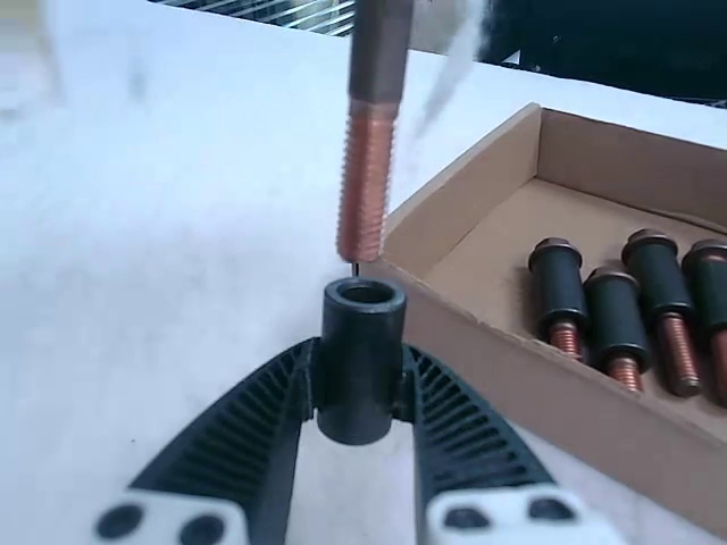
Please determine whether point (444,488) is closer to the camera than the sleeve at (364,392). yes
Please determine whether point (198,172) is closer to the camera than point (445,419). no
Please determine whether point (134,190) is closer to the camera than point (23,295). no
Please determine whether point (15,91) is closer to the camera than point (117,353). no
